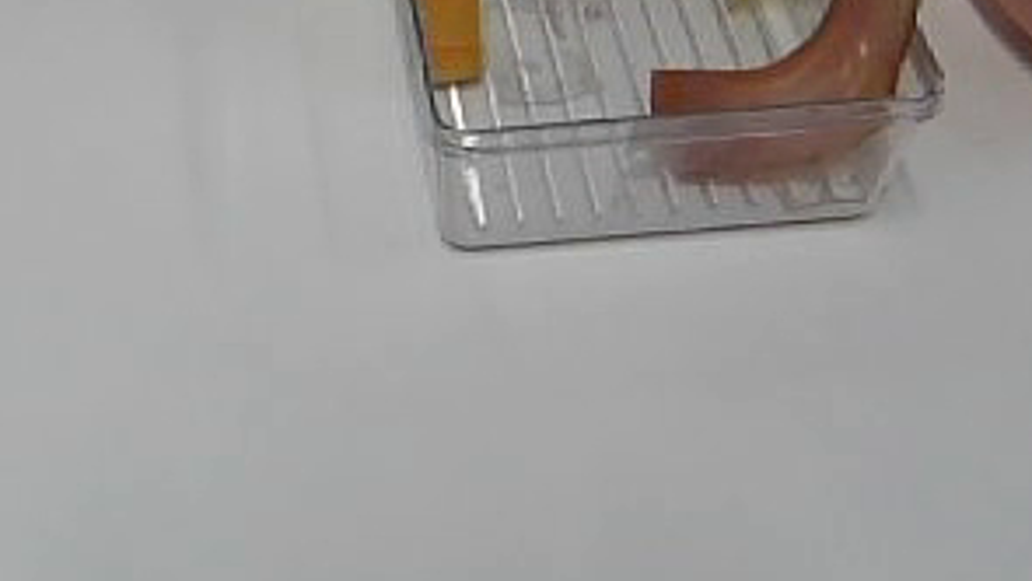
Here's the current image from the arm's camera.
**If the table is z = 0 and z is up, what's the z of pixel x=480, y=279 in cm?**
0.0 centimeters

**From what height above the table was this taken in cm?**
35.6 centimeters

